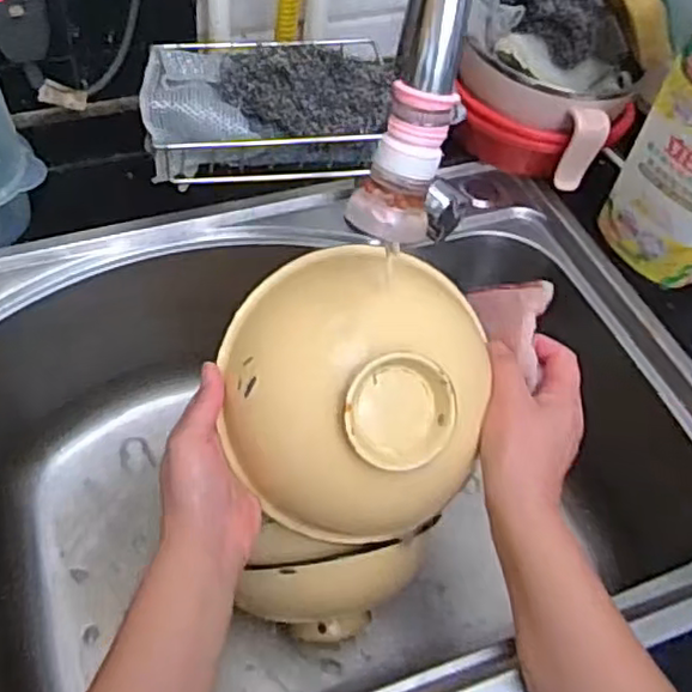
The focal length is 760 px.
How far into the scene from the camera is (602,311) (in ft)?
2.154

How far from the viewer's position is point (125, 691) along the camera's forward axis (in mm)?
390

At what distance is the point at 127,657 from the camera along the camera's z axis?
401 millimetres

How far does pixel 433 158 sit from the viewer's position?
35.4 centimetres

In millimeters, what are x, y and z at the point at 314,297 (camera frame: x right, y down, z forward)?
(-22, -34, 475)

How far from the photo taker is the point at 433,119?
0.343 metres

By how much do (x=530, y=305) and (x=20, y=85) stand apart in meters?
0.431

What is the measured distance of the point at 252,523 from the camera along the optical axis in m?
0.477

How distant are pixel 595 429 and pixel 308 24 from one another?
1.437ft

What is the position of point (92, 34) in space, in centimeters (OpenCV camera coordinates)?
(-21.4, -26.4, 59.1)

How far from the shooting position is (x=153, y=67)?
0.509 metres

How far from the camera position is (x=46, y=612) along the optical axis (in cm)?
62.0

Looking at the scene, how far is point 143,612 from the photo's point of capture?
1.360ft

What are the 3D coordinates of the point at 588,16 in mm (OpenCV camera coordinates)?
(209, -292, 650)
